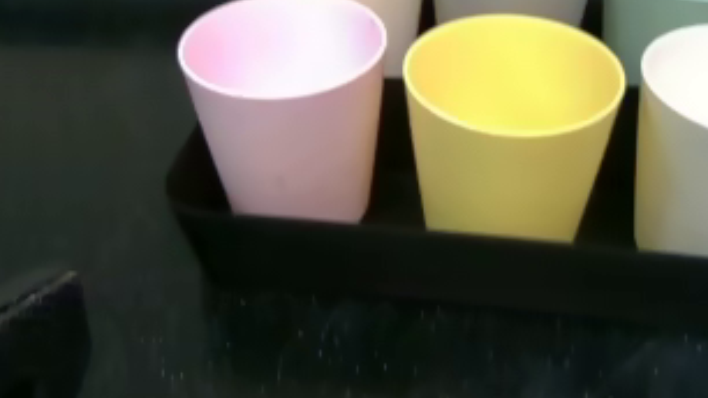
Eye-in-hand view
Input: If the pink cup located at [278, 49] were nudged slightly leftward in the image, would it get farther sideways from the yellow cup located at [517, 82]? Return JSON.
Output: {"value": "yes"}
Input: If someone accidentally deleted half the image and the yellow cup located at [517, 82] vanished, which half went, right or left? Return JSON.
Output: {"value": "right"}
